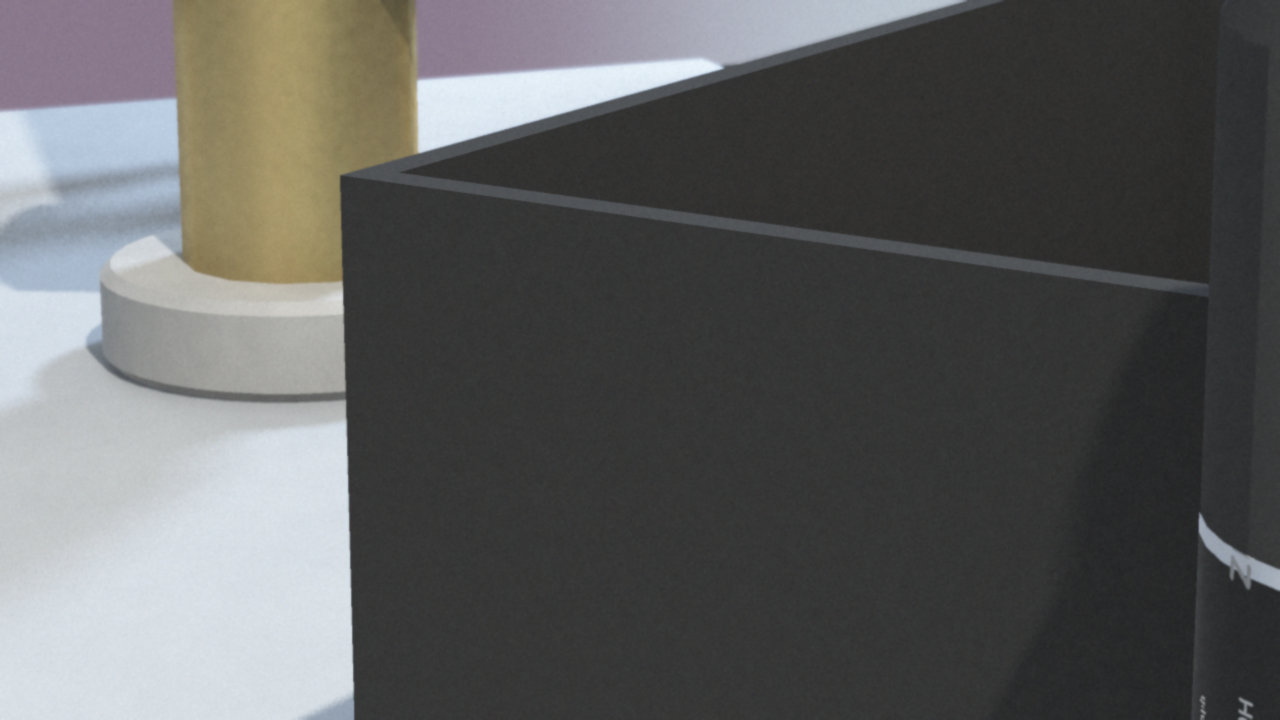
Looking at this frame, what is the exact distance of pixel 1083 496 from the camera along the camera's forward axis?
0.636m

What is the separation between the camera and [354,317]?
28.49 inches

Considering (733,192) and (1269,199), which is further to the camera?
(733,192)

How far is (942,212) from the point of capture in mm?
923

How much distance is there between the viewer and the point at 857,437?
2.168 ft

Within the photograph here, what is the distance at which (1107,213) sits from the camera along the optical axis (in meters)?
1.008

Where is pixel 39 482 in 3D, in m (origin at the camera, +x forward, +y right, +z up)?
(1.093, -0.189, -0.038)

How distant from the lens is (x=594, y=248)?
68.6 centimetres

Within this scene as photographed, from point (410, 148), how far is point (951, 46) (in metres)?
0.343

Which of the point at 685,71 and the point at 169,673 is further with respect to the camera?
the point at 685,71

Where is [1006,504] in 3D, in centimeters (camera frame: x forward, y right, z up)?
(64.6, 6.8, -2.7)

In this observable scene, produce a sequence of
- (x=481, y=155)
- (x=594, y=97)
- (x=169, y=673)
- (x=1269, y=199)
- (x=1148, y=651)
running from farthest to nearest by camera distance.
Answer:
(x=594, y=97) → (x=169, y=673) → (x=481, y=155) → (x=1148, y=651) → (x=1269, y=199)

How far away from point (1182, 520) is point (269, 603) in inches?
16.08

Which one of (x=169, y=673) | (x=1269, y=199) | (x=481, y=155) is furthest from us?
(x=169, y=673)

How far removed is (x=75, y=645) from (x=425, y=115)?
2.503 feet

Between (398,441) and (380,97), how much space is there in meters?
0.486

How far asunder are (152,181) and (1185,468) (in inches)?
38.12

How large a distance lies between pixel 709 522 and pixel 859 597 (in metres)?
0.035

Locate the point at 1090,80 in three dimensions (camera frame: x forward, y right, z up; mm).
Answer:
(986, 128, 79)

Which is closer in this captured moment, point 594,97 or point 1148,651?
point 1148,651

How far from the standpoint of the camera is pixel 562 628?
2.332 ft

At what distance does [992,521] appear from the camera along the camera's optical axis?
2.127 feet

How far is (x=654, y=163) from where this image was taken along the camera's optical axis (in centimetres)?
80.1
